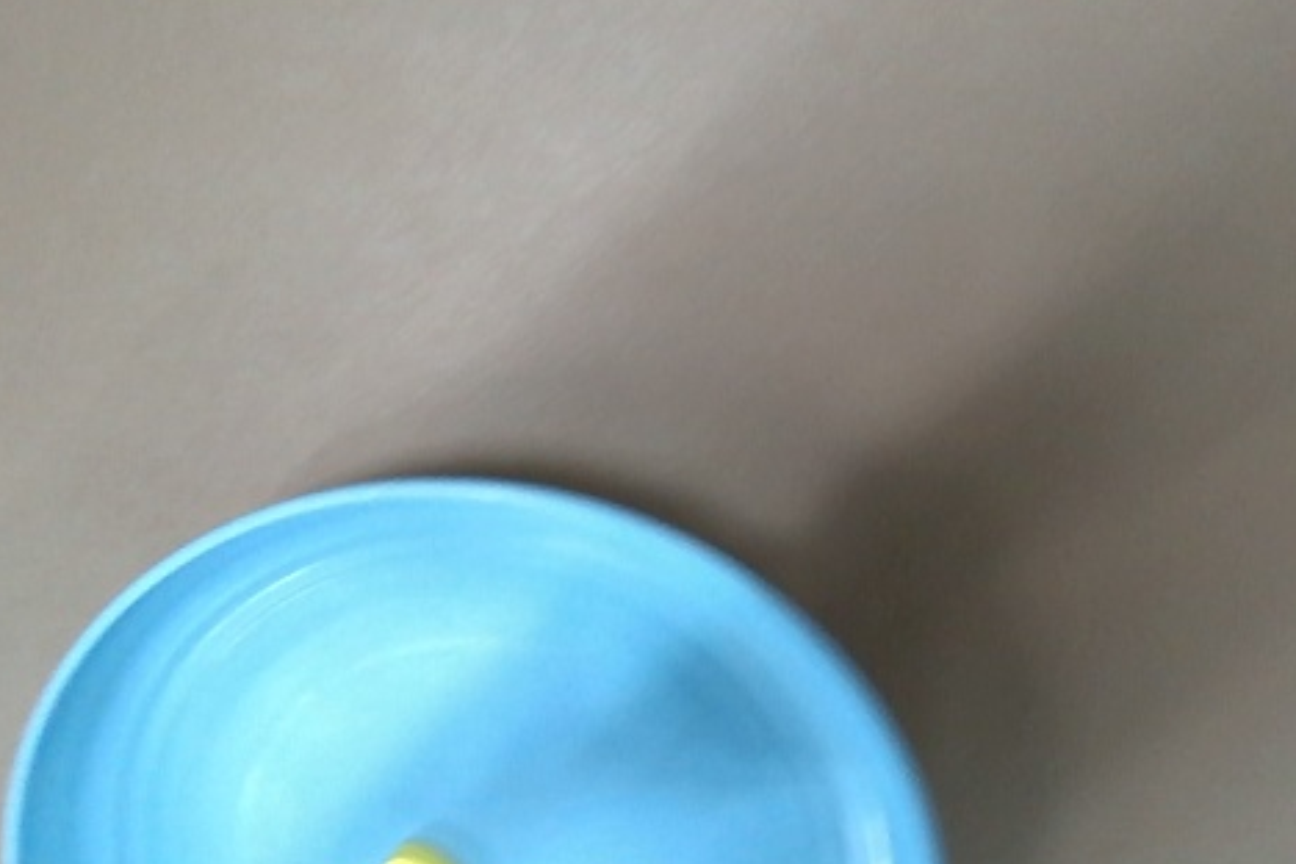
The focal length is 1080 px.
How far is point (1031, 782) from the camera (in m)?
0.235
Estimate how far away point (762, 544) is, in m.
0.223
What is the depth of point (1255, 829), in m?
0.235
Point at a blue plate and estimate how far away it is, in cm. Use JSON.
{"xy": [527, 682], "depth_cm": 22.7}
